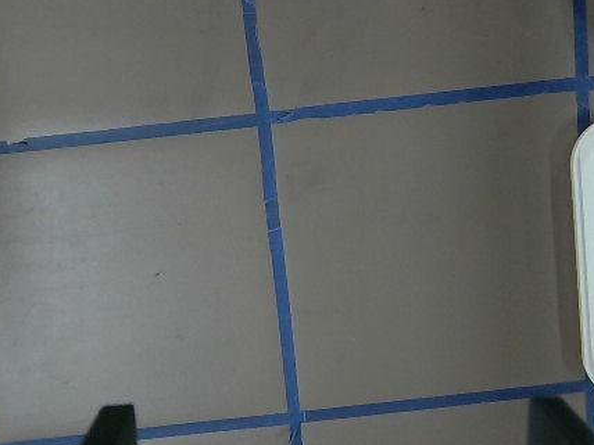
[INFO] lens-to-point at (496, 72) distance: 18 inches
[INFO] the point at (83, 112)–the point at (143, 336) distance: 7 inches
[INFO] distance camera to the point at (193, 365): 20 inches
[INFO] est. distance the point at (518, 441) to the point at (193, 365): 11 inches
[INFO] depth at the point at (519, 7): 18 inches
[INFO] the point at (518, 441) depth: 21 inches
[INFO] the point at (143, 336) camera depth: 20 inches
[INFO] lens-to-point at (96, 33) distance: 18 inches
